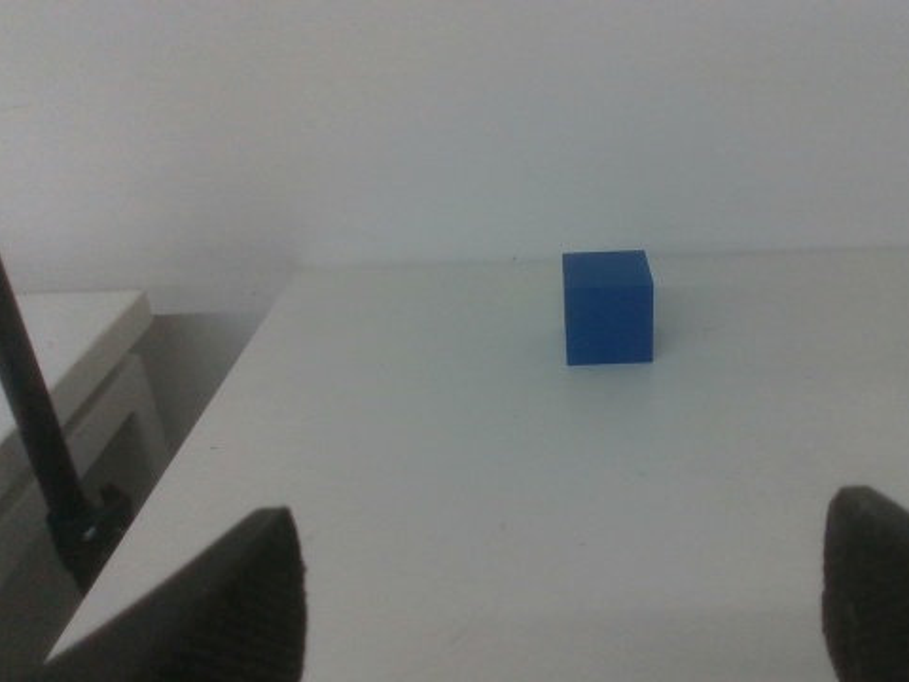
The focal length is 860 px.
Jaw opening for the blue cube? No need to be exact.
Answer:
Around 2 inches, I'd say.
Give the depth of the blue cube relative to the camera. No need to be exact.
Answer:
Estimated at 19 inches.
